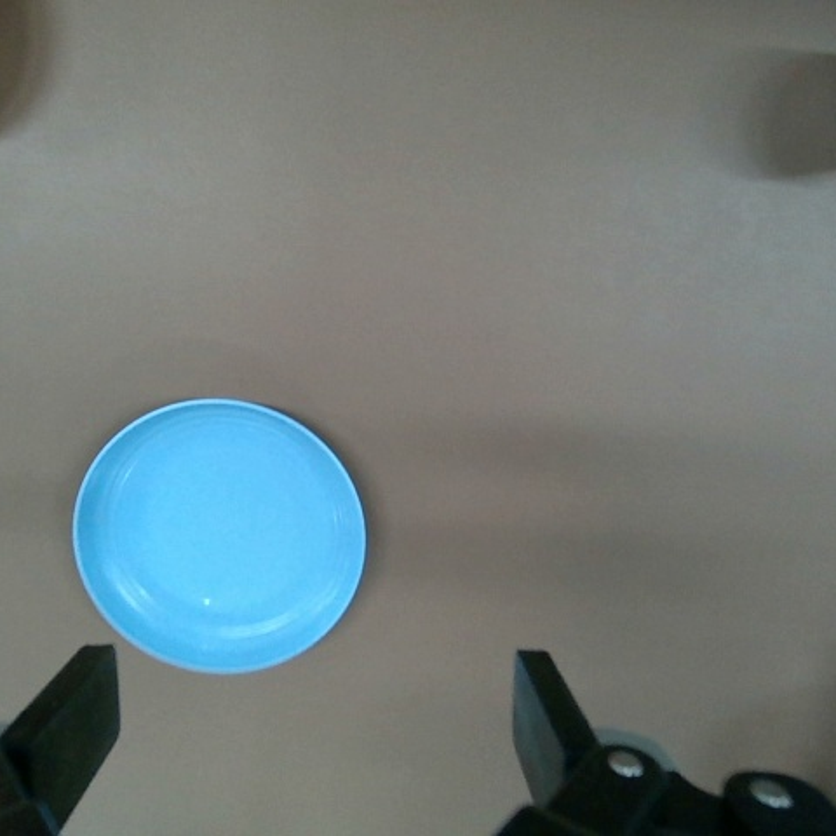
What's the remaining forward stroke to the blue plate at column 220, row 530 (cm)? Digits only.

31.3

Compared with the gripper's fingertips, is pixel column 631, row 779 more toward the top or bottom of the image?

bottom

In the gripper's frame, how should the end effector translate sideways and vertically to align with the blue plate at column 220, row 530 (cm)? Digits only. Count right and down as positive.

-9.0, 5.5

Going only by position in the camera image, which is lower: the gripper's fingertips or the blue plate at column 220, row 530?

the gripper's fingertips

